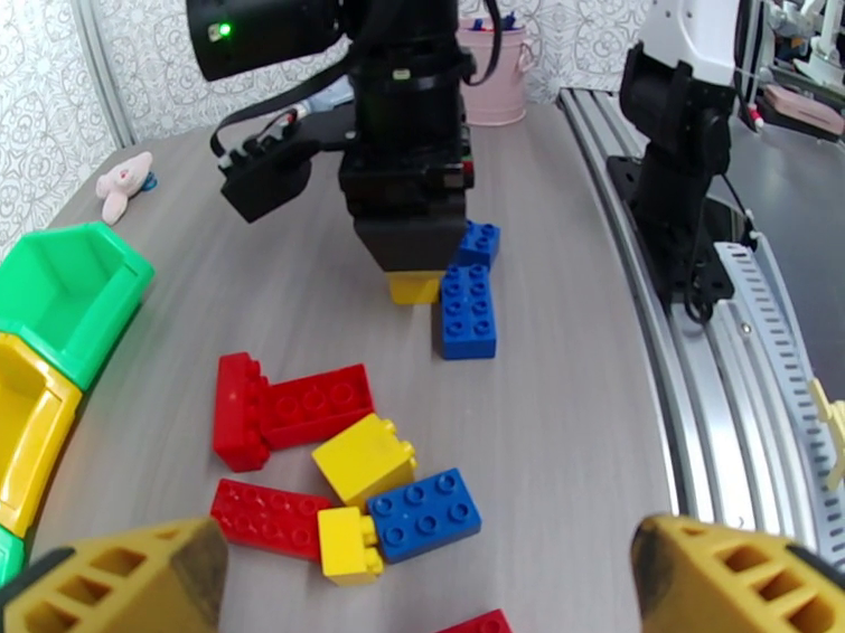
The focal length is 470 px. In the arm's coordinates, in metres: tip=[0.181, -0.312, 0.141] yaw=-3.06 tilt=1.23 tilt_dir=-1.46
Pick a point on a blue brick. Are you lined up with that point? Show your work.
Blue brick: at (423, 516)
Where the gripper would land if lowered vertically: (449, 617)
Offset right in the picture ≈ -0.010 m
Offset up in the picture ≈ 0.047 m
Picture right, in the arm's axes = (cos(yaw), sin(yaw)) = (cos(-3.06), sin(-3.06)) = (-0.997, -0.082)
Picture up, in the arm's axes = (-sin(yaw), cos(yaw)) = (0.082, -0.997)
Move = offset right · picture right + offset up · picture up = -0.010 · (-0.997, -0.082) + 0.047 · (0.082, -0.997) = (0.014, -0.046) m
Target = tip + move = (0.181, -0.312) + (0.014, -0.046) = (0.195, -0.358) m
Distance to move = √(0.014² + (-0.046)²) = 0.048 m
Lined up (within 0.02 m)? 0.048 ≥ 0.02, so no
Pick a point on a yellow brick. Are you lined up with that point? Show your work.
Yellow brick: at (364, 461)
Where the gripper would land if lowered vertically: (449, 617)
Offset right in the picture ≈ -0.037 m
Offset up in the picture ≈ 0.072 m
Picture right, in the arm's axes = (cos(yaw), sin(yaw)) = (cos(-3.06), sin(-3.06)) = (-0.997, -0.082)
Picture up, in the arm's axes = (-sin(yaw), cos(yaw)) = (0.082, -0.997)
Move = offset right · picture right + offset up · picture up = -0.037 · (-0.997, -0.082) + 0.072 · (0.082, -0.997) = (0.043, -0.069) m
Target = tip + move = (0.181, -0.312) + (0.043, -0.069) = (0.224, -0.381) m
Distance to move = √(0.043² + (-0.069)²) = 0.081 m
Lined up (within 0.02 m)? 0.081 ≥ 0.02, so no
